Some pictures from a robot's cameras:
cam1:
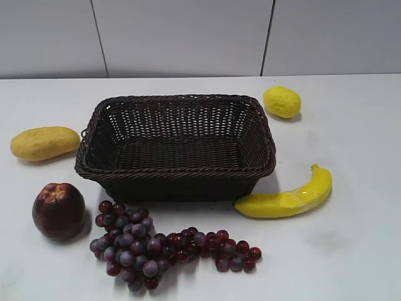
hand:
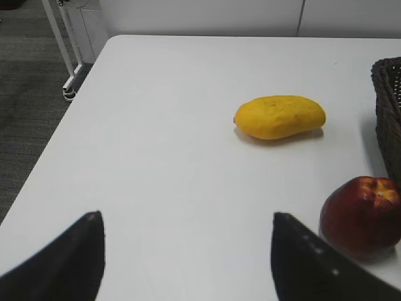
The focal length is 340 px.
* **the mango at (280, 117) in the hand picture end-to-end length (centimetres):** 12.1
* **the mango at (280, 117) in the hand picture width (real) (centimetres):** 6.2
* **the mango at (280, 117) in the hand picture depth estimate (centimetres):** 44.2
